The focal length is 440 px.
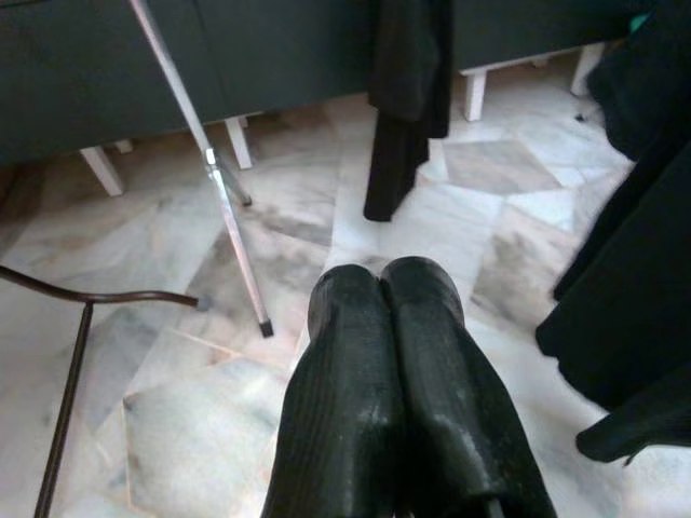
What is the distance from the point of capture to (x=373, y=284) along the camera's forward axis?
0.281 ft

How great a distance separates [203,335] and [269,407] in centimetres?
22.3

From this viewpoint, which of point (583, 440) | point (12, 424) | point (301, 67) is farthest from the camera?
point (301, 67)

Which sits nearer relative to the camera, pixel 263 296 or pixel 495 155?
pixel 263 296

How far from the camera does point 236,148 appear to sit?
1198mm

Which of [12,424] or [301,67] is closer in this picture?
[12,424]

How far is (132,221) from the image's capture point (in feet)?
3.770

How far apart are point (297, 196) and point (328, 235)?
177 millimetres

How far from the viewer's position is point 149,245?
1084mm

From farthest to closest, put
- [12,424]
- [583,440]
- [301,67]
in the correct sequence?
[301,67] > [12,424] > [583,440]

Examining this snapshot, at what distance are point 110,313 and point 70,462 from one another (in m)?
0.313

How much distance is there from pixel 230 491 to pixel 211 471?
50mm

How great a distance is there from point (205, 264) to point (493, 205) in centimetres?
71.1

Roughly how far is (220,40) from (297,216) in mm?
428

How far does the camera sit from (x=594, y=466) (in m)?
0.675

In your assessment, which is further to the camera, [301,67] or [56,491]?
[301,67]

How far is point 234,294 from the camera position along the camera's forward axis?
960mm

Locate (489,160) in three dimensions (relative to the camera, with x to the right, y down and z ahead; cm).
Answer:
(38.7, -26.6, 119.0)

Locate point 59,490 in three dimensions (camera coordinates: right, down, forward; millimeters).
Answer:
(-474, 384, 713)

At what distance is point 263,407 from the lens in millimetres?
782

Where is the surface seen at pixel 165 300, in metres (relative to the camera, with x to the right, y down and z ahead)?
(-0.367, 0.087, 0.874)

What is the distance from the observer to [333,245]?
1.033 meters

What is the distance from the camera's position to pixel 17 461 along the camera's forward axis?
744 millimetres
